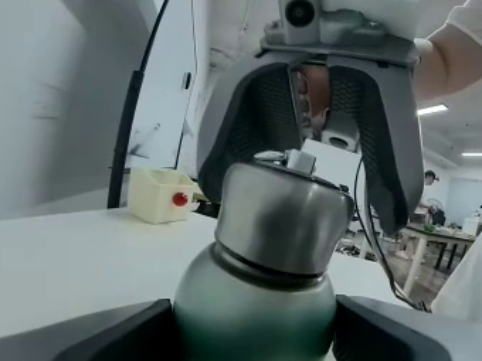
From the image, the width of the silver lid is estimated at 5.0 cm.
From the viewpoint of this photo, the green bottle is 7.1 cm away.
